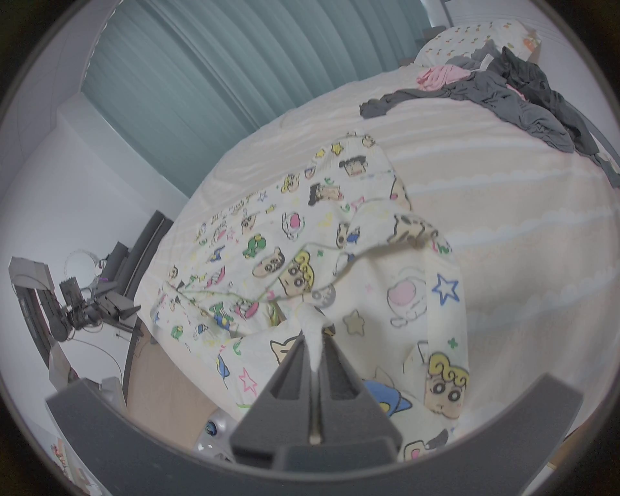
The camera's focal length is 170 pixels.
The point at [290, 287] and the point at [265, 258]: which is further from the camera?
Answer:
point at [265, 258]
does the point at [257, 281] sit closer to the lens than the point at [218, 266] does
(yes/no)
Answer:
yes
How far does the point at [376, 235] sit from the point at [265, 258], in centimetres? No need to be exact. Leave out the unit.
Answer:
16
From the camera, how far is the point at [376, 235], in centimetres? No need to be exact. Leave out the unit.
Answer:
13
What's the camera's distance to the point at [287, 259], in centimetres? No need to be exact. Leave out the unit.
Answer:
21
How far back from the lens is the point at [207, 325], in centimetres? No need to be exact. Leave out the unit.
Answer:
21
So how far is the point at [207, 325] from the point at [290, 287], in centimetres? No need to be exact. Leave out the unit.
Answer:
15
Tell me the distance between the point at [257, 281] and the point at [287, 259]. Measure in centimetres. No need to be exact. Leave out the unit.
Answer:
5
